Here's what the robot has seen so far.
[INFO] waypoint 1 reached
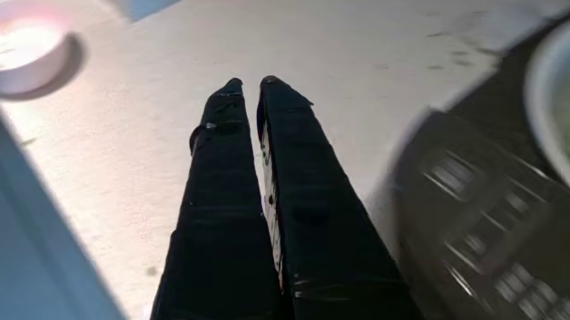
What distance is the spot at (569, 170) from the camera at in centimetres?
Along the camera's viewing axis, the spot at (569, 170) is 32.2 cm out.

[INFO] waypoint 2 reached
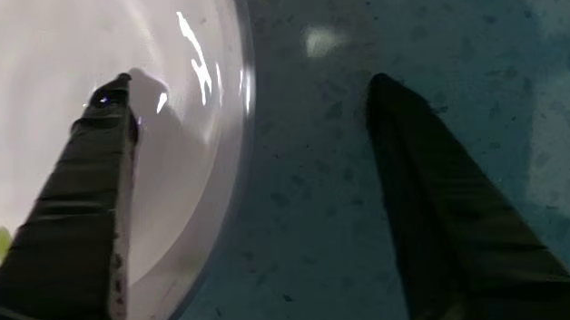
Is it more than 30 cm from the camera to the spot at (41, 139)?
no

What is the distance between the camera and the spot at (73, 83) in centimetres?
Relative to the camera, the spot at (73, 83) sits at a depth of 14.5 cm.

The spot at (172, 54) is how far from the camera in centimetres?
From where the picture was taken, the spot at (172, 54) is about 13.8 cm away.

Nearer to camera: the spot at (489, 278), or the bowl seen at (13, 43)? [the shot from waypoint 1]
Of the spot at (489, 278) and the bowl seen at (13, 43), the one in front from the camera's view is the spot at (489, 278).

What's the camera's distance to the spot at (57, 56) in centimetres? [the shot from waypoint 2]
The spot at (57, 56) is at a depth of 14.4 cm.

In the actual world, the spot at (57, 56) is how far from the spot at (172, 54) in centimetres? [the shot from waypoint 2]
From the spot at (57, 56) to the spot at (172, 54) it is 3.2 cm.

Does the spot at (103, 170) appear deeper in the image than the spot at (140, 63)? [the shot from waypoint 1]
no

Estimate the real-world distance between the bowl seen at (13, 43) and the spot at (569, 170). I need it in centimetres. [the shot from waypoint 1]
Taking depth into account, the bowl seen at (13, 43) and the spot at (569, 170) are 56.2 cm apart.

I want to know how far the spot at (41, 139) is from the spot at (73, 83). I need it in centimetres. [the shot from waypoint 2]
The actual distance between the spot at (41, 139) and the spot at (73, 83) is close to 1.7 cm.

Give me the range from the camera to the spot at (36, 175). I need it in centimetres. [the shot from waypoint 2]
Along the camera's viewing axis, the spot at (36, 175) is 14.9 cm out.

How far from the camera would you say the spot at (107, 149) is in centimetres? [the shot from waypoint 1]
The spot at (107, 149) appears at a camera distance of 53.4 cm.

